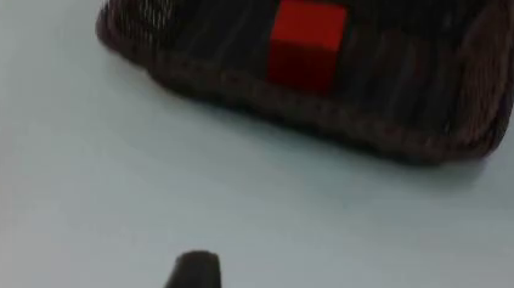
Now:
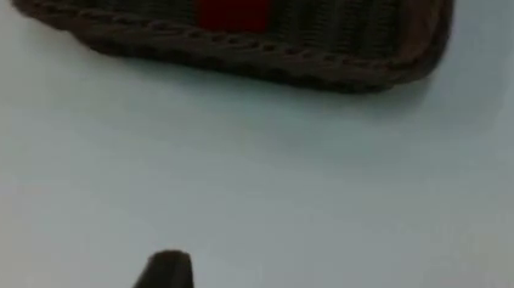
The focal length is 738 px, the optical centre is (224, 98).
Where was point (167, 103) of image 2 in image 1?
[226, 151]
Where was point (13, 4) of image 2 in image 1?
[100, 38]
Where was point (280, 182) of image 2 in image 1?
[327, 241]
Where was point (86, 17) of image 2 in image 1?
[166, 60]
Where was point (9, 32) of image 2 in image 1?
[87, 66]
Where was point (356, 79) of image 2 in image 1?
[413, 152]
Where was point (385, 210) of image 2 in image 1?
[428, 282]
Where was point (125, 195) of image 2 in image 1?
[179, 231]
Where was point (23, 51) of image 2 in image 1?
[98, 85]
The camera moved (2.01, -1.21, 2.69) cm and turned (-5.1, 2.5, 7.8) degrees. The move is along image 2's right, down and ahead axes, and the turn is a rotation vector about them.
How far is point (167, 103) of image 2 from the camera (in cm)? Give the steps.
Same point in image 1: (226, 151)
Lens distortion: small
Without the rotation = (226, 151) rotated by (5.1, -2.5, -7.8) degrees = (197, 87)
Parallax in x = 197 - 167 = 30 px
Pixels from centre = 197 - 224 = -27 px
Depth = (focal length * move right - pixels from centre * move ahead) / parallax = (738 * 2.01 - (-27) * 2.69) / 30 = (1483.38 - (-72.63)) / 30 = 1556.01 / 30 = 51.9 cm
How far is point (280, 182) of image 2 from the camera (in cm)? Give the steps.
Same point in image 1: (327, 241)
Lens distortion: small
Without the rotation = (327, 241) rotated by (5.1, -2.5, -7.8) degrees = (307, 161)
Parallax in x = 307 - 280 = 27 px
Pixels from centre = 307 - 224 = 83 px
Depth = (focal length * move right - pixels from centre * move ahead) / parallax = (738 * 2.01 - 83 * 2.69) / 27 = (1483.38 - 223.27) / 27 = 1260.11 / 27 = 46.7 cm
